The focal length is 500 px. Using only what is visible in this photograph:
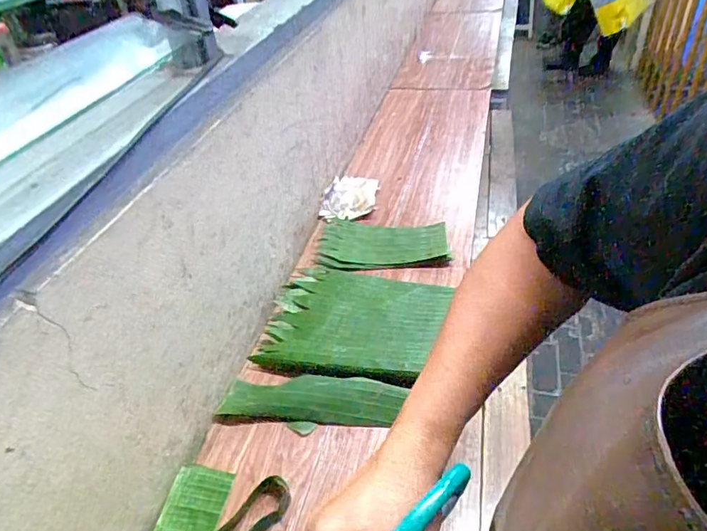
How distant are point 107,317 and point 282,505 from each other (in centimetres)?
29.2

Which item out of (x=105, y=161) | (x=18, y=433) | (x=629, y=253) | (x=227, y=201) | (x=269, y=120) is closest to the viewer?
(x=629, y=253)

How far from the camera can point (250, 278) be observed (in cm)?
75.2

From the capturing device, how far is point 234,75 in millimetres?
657

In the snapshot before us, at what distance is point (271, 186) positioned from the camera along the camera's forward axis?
0.791 m

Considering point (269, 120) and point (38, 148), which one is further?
point (269, 120)

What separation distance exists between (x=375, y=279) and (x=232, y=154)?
33.7 centimetres

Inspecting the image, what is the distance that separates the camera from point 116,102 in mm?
543

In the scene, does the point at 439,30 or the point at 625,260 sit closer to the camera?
the point at 625,260

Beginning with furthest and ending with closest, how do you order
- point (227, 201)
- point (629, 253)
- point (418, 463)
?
point (227, 201), point (629, 253), point (418, 463)

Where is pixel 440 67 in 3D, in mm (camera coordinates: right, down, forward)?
(287, -653, 1668)

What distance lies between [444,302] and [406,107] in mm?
803

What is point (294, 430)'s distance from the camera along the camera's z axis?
668 mm

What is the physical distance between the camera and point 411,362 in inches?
27.35

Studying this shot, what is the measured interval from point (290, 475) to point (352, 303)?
290 mm

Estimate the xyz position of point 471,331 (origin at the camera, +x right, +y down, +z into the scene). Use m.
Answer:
(0.085, 0.047, 0.364)

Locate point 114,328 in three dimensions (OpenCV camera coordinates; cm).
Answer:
(-23.0, 6.1, 48.5)

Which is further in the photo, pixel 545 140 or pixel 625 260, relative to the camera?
pixel 545 140

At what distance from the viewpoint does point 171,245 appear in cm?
55.7

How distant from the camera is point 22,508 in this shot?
40.0cm

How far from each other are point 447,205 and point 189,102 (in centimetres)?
59.9

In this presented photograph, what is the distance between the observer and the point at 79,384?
44.8cm

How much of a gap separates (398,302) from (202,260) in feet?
1.091
